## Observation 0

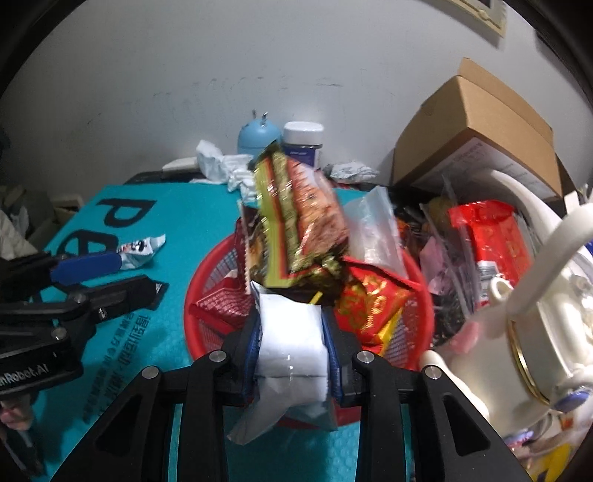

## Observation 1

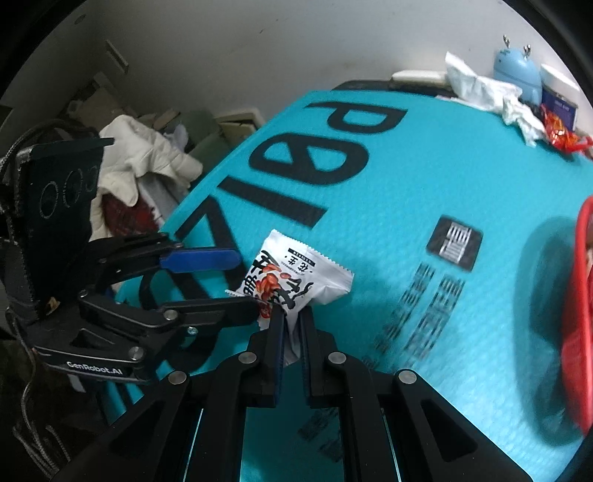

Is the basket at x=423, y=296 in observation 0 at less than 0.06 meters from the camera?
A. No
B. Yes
A. No
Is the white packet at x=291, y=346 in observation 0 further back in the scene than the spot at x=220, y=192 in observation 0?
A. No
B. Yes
A. No
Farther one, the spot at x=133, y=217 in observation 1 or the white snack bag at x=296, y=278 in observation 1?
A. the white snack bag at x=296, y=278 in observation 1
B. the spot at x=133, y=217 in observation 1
B. the spot at x=133, y=217 in observation 1
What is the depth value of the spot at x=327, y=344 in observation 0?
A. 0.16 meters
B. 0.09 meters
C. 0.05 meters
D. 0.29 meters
B. 0.09 meters
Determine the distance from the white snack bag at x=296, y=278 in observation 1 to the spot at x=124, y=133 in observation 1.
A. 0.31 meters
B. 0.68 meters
B. 0.68 meters
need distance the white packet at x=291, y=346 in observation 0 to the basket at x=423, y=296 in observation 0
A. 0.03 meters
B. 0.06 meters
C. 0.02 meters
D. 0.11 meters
D. 0.11 meters
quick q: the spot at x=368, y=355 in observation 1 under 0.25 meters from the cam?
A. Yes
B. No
A. Yes
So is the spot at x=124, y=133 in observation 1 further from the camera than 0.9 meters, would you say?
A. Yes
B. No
B. No
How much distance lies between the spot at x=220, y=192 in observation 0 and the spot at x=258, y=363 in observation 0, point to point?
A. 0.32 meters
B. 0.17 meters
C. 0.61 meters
A. 0.32 meters
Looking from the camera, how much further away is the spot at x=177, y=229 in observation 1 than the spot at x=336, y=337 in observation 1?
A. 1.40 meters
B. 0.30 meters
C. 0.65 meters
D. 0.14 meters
D. 0.14 meters
